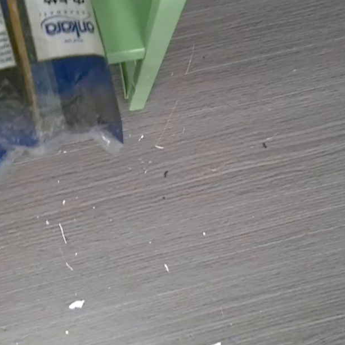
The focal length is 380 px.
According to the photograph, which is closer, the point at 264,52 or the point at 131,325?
the point at 131,325

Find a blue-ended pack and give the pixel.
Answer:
(22,26)

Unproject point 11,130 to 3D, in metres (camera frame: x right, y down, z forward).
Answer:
(-0.076, -0.018, 0.168)

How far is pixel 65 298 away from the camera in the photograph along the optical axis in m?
0.309

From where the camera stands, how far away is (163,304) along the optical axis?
32.2 centimetres

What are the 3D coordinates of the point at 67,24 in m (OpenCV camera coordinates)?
(-0.053, -0.068, 0.180)

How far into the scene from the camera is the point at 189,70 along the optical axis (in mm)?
351

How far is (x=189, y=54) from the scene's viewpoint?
1.157 feet

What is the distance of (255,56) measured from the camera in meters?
0.364

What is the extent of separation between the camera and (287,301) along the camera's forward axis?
342mm

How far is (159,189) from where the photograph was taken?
0.333 m

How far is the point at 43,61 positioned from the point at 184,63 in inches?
7.67

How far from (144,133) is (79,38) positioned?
15.8 centimetres

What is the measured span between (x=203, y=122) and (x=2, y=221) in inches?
7.64

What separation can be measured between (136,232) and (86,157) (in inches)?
2.98

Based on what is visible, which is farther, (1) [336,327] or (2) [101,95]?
(1) [336,327]

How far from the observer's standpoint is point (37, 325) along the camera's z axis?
30.2 cm

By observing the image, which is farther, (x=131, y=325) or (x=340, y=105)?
(x=340, y=105)
